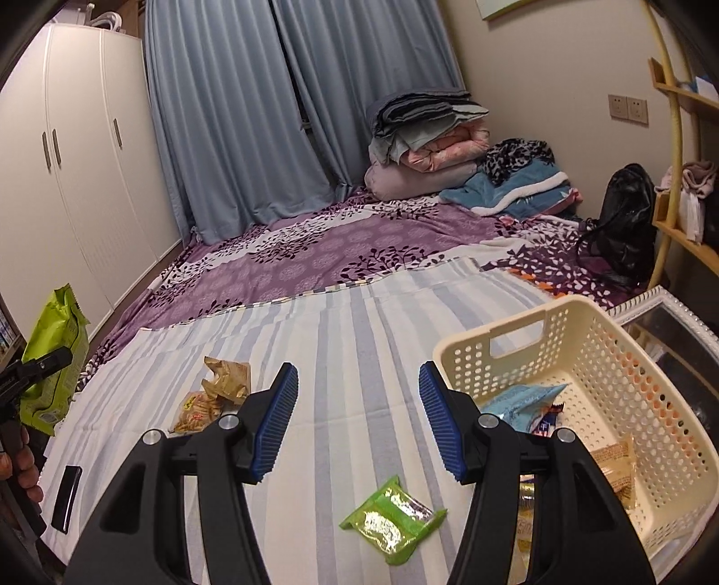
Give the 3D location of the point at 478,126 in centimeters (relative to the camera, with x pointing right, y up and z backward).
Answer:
(56.7, 80.7, -104.2)

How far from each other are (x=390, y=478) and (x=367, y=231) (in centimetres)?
93.5

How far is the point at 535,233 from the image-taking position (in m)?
0.769

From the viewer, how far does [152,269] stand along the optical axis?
3.688ft

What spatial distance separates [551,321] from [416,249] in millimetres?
641

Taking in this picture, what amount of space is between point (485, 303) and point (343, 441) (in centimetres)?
32.2

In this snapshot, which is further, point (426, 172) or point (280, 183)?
point (280, 183)

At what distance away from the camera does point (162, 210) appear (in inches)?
48.26

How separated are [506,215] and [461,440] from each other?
105.7 centimetres

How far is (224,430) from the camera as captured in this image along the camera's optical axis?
0.220ft

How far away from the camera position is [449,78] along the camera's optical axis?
120.2 cm

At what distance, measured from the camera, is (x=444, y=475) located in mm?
219

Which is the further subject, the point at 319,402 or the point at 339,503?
the point at 319,402

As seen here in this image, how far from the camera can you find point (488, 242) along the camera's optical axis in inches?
30.28

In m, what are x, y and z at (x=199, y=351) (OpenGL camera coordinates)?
(-0.353, -0.121, -0.533)

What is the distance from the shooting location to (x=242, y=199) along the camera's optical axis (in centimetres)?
142.7

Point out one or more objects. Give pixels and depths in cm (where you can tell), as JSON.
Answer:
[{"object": "white wardrobe", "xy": [77, 161]}, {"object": "bed", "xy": [314, 265], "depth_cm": 91.2}]

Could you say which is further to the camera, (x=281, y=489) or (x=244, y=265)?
(x=244, y=265)
